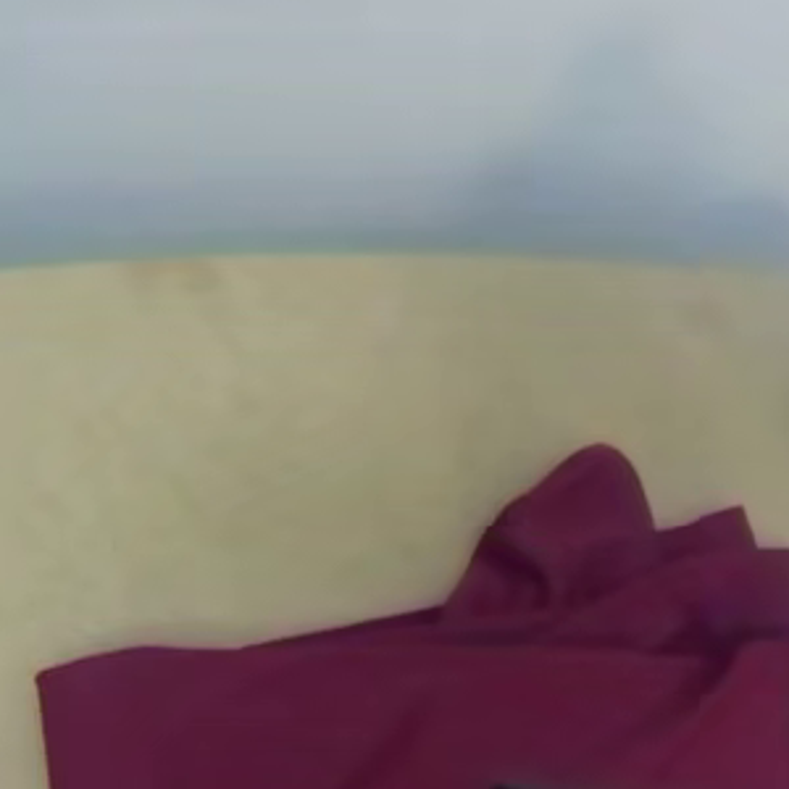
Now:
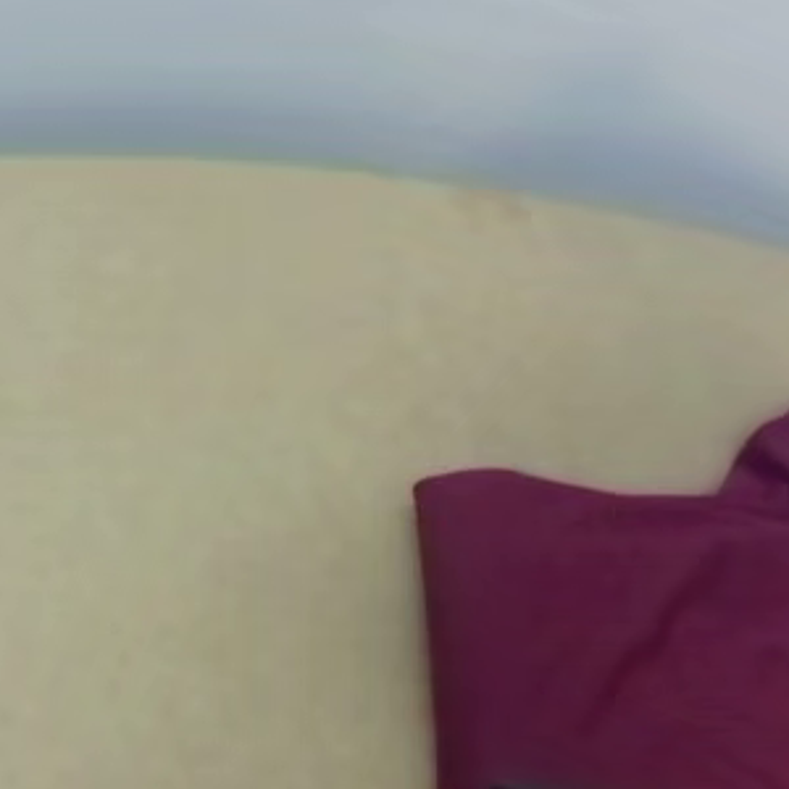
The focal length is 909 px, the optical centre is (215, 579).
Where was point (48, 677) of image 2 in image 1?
out of view
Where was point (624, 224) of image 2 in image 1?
[347, 266]
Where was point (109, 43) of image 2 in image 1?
out of view
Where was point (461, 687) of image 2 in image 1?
out of view
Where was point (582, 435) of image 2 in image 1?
[271, 556]
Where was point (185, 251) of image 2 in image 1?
out of view
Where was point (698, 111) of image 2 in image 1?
[433, 114]
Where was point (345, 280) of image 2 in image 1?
out of view
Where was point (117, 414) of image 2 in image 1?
out of view
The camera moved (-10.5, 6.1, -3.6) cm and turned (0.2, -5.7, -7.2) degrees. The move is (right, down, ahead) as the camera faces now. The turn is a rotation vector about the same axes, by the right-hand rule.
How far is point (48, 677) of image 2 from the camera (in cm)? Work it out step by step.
Same point in image 1: out of view, so can't triangulate
Estimated depth ≈ 29.7 cm
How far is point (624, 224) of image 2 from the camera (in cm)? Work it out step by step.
Same point in image 1: (347, 266)
Lens distortion: too large to triangulate
Estimated depth ≈ 44.3 cm
